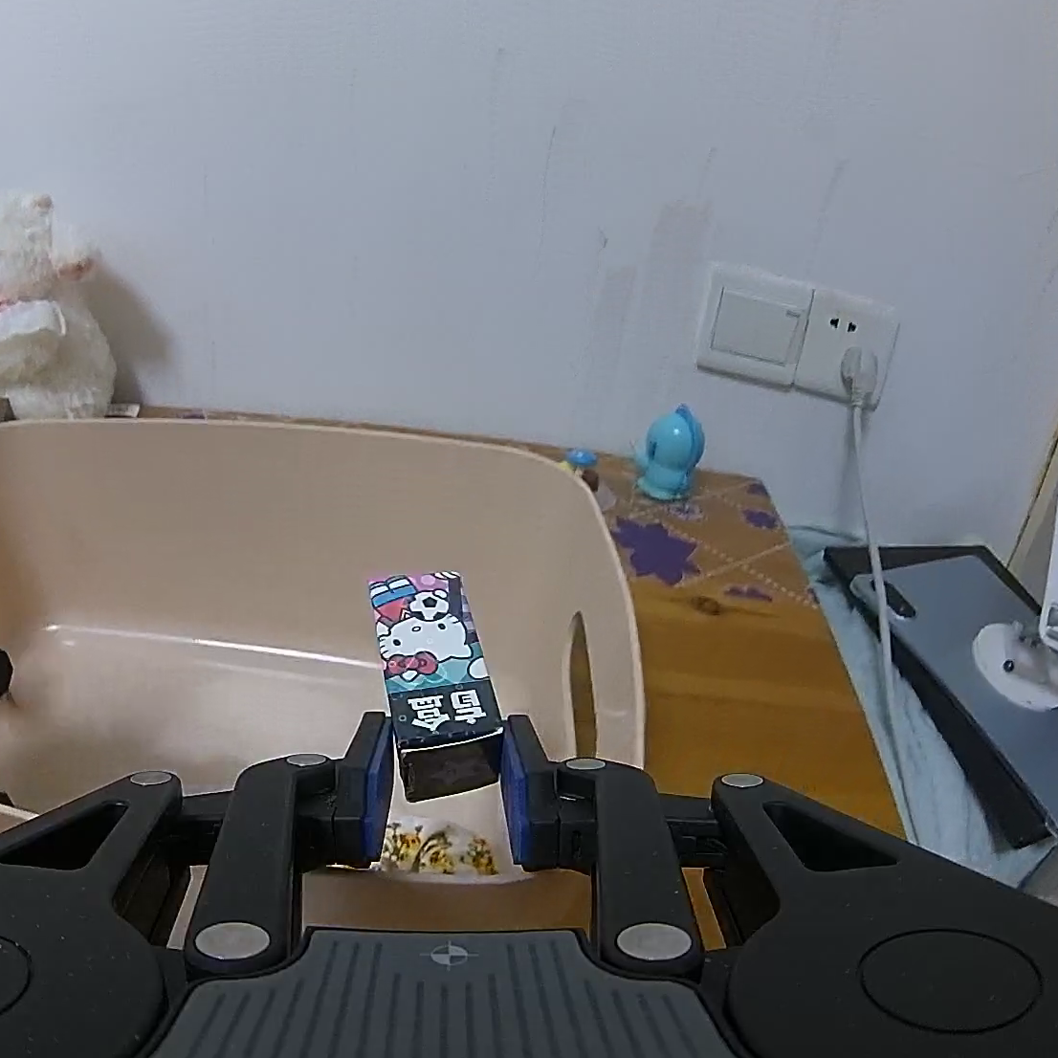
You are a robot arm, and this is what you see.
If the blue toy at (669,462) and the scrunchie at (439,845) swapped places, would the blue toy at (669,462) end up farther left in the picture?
Yes.
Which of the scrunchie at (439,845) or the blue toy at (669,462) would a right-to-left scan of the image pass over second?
The scrunchie.
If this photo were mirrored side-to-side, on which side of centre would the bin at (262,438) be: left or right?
Right.
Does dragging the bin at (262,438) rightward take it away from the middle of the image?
No.
